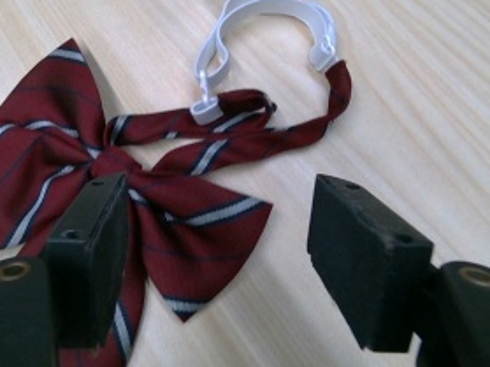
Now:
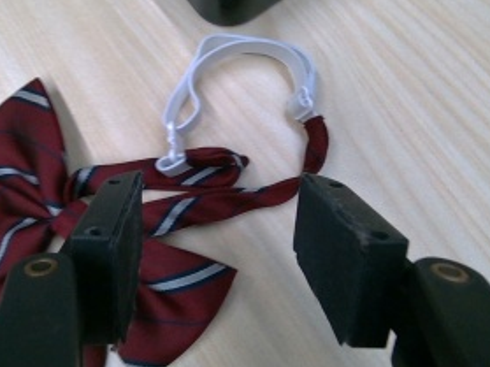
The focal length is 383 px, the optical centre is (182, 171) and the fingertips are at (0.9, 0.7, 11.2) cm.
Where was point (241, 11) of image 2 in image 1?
out of view
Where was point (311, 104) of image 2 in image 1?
[333, 50]
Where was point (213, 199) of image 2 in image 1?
[245, 140]
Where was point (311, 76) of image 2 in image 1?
[331, 27]
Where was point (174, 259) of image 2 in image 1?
[210, 194]
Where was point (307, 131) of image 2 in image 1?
[329, 80]
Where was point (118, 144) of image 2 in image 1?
[149, 98]
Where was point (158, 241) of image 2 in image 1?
[195, 178]
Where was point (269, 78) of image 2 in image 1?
[289, 35]
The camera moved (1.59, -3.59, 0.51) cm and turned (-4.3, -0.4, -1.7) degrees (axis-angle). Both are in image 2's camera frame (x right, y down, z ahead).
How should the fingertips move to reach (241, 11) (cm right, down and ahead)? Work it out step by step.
Same point in image 1: out of view, so can't triangulate
Depth by eye: about 16.7 cm
Right of the camera = (x - centre x) * depth / focal length = (241 - 182) * 16.7 / 383 = 2.6 cm
Down from the camera = (y - centre y) * depth / focal length = (11 - 171) * 16.7 / 383 = -7.0 cm
Offset = (right, down, depth) - fingertips = (2.6, -7.0, 16.7) - (0.9, 0.7, 11.2) = (1.7, -7.7, 5.5) cm
Between the fingers? no
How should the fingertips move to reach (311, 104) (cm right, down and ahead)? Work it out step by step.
Same point in image 1: (333, 50)
Lens distortion: small
Corrected for the turn = (333, 50) rotated by (4.3, 0.4, 1.7) degrees = (344, 22)
Shift in y = 22 - 104 = -82 px
Pixels from centre = 22 - 171 = -149 px
Depth = (focal length * move down - pixels from centre * move ahead) / shift = (383 * (-3.59) - (-149) * 0.51) / (-82) = (-1374.97 - (-75.99)) / (-82) = -1298.98 / (-82) = 15.8 cm
Right of the camera = (x - centre x) * depth / focal length = (311 - 182) * 15.8 / 383 = 5.3 cm
Down from the camera = (y - centre y) * depth / focal length = (104 - 171) * 15.8 / 383 = -2.8 cm
Offset = (right, down, depth) - fingertips = (5.3, -2.8, 15.8) - (0.9, 0.7, 11.2) = (4.4, -3.5, 4.6) cm
Between the fingers? no
